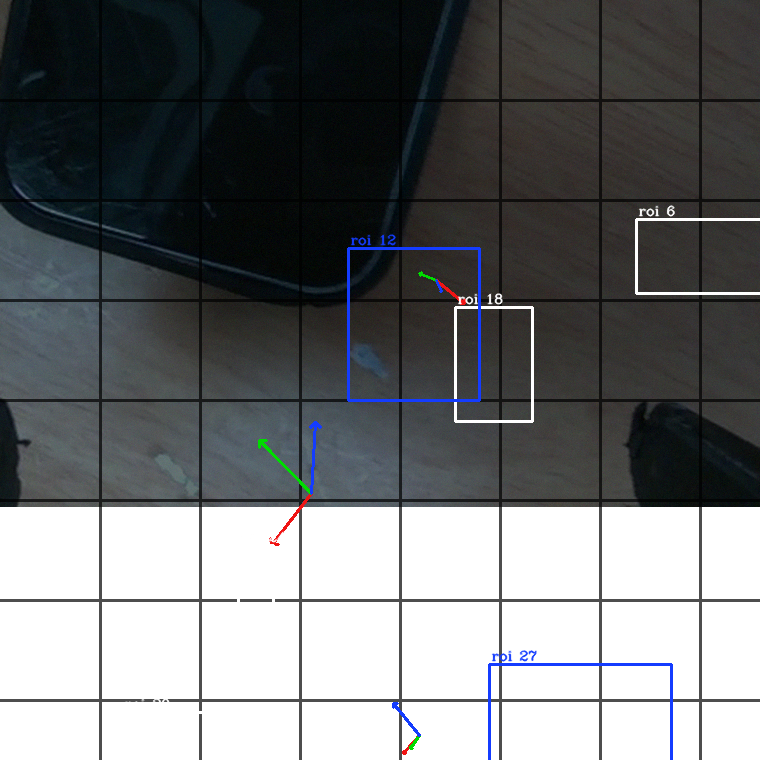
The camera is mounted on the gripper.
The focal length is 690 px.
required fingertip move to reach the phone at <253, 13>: 1.2 cm to the left, 4.9 cm up, 4.9 cm forward
